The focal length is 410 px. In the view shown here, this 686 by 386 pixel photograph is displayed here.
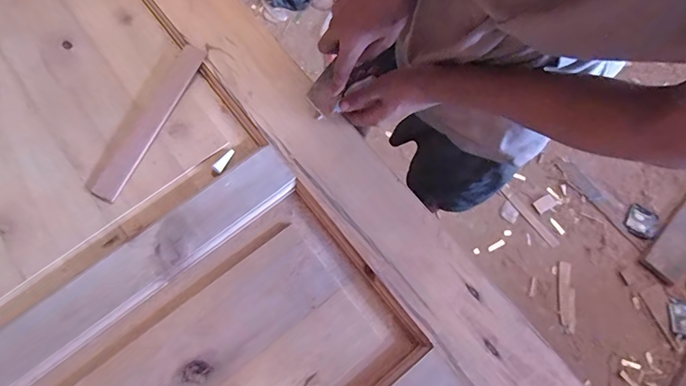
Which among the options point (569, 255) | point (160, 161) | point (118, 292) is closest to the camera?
point (118, 292)

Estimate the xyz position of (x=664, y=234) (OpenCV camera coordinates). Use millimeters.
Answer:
(1044, 133, 1457)

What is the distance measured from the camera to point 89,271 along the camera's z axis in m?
0.455

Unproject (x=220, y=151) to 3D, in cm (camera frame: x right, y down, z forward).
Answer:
(-16.0, -5.4, 51.9)

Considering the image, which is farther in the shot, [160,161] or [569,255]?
[569,255]

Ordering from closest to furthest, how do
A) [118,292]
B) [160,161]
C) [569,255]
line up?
[118,292] → [160,161] → [569,255]

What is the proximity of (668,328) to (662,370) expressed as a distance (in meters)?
0.137

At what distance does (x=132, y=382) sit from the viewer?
43.9 cm

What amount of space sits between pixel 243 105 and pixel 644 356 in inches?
56.00

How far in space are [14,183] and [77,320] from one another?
0.203 metres

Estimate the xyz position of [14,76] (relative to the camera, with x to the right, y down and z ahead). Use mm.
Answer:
(-457, -162, 530)

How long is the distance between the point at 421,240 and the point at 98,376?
0.391m

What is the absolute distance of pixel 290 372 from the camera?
1.509ft

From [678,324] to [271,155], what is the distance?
146.6cm

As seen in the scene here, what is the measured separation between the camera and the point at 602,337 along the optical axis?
1333mm

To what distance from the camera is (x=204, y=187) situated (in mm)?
511

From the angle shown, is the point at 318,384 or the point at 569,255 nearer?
the point at 318,384

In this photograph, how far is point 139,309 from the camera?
1.517 ft

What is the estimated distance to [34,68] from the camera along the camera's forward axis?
1.753ft

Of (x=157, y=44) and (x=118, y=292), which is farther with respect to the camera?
(x=157, y=44)

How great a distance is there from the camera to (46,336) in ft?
1.416

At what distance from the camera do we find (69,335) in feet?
1.442

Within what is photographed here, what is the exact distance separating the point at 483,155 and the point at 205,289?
0.384 meters
